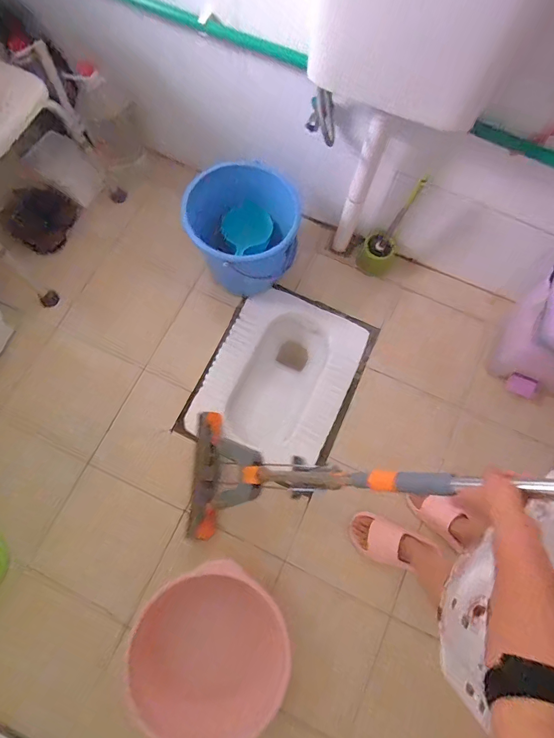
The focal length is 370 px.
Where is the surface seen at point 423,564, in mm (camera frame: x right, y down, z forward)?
(390, 521, 994)

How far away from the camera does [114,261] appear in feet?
4.15

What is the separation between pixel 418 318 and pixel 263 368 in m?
0.55

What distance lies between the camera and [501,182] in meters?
0.91

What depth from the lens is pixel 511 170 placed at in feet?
2.85

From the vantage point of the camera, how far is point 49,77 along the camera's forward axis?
0.97m

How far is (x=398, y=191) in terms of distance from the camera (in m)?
1.03

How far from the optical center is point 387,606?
3.247 feet

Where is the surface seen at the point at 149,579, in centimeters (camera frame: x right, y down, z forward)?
(-34.3, 56.9, 101.0)

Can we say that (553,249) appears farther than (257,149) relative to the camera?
No

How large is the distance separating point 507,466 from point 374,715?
28.15 inches

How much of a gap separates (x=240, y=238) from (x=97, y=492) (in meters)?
0.85

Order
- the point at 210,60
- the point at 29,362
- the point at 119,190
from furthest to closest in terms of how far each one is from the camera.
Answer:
1. the point at 119,190
2. the point at 29,362
3. the point at 210,60

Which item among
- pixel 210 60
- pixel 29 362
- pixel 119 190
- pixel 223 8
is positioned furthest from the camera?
pixel 119 190

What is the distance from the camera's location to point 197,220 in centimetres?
106.9

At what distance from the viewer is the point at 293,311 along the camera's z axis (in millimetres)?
1312

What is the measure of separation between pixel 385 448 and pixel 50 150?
134.9cm

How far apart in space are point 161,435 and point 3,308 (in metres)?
0.59

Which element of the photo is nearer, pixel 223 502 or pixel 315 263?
pixel 223 502

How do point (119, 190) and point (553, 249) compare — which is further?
point (119, 190)

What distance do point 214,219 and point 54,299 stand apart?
0.58 m

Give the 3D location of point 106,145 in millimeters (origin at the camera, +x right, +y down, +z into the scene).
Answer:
(-554, -726, 1216)

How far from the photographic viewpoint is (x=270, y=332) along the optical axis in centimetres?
127.6
